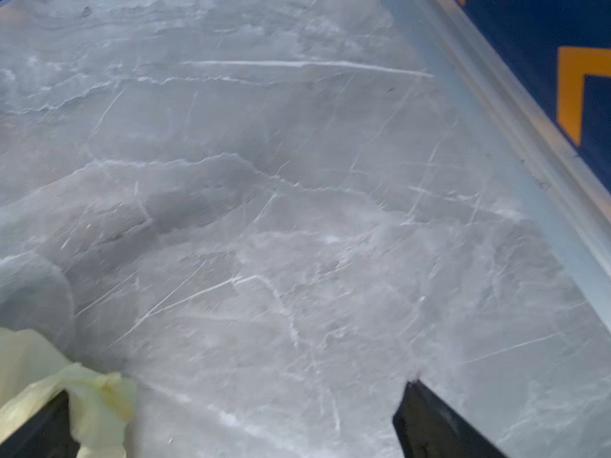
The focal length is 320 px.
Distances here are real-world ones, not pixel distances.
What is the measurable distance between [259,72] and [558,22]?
0.759 ft

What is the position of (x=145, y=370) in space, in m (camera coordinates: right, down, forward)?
(-0.135, 0.112, 0.255)

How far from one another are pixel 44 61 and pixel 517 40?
47.1cm

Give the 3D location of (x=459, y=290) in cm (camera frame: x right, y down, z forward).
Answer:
(11.0, 4.2, 26.9)

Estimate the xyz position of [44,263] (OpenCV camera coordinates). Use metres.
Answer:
(-0.252, 0.032, 0.272)

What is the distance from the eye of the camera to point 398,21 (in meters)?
0.32

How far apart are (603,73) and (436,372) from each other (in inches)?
8.98

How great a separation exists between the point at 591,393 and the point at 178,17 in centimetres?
45.2

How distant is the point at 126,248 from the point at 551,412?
33.9 centimetres

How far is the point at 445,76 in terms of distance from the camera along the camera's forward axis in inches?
12.24

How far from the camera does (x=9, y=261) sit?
0.893ft

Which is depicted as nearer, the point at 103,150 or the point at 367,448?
the point at 367,448

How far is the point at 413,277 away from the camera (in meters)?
0.27

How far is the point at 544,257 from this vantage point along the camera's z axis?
0.901ft

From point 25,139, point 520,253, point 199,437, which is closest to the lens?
point 199,437

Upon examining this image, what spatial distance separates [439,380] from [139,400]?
232 millimetres

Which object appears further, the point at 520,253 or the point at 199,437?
the point at 520,253

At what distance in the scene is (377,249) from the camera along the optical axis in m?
0.28

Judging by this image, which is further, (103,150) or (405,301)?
(103,150)

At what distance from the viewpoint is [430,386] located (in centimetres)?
25.6

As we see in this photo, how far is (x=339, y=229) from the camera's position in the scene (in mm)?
278

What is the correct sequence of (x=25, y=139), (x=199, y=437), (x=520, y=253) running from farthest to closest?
(x=25, y=139)
(x=520, y=253)
(x=199, y=437)

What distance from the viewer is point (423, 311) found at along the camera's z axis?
0.27 m
